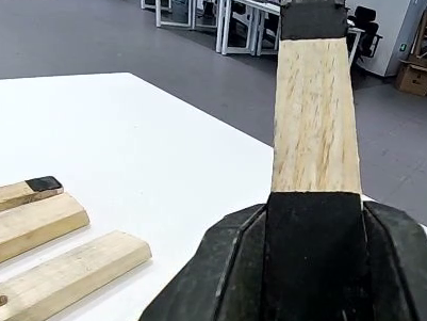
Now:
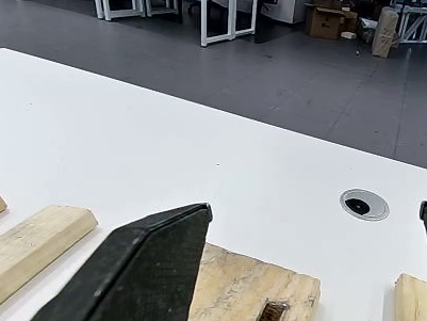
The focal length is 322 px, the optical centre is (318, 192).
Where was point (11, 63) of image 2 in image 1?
[131, 88]
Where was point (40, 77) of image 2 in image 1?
[151, 103]
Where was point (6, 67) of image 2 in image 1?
[126, 90]
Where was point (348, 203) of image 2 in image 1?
hidden
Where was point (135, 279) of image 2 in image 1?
on the gripper
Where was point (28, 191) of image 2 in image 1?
[105, 209]
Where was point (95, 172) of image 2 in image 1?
[166, 201]
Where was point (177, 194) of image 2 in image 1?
hidden
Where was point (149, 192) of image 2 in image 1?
hidden
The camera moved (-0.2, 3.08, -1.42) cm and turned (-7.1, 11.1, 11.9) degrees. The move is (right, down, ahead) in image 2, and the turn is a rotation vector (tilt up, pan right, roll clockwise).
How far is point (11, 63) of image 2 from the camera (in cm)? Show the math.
Match in image 1: (131, 88)
Lens distortion: small
Corrected for the turn = (131, 88) rotated by (7.1, -11.1, -11.9) degrees = (-3, 79)
Parallax in y = 79 - 63 = 16 px
Pixels from centre = 79 - 192 = -113 px
Depth = (focal length * move down - pixels from centre * move ahead) / parallax = (322 * 3.08 - (-113) * (-1.42)) / 16 = (991.76 - 160.46) / 16 = 831.3 / 16 = 52.0 cm
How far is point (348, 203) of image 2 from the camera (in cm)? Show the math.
Match in image 1: hidden, so can't triangulate
Depth ~ 36.9 cm
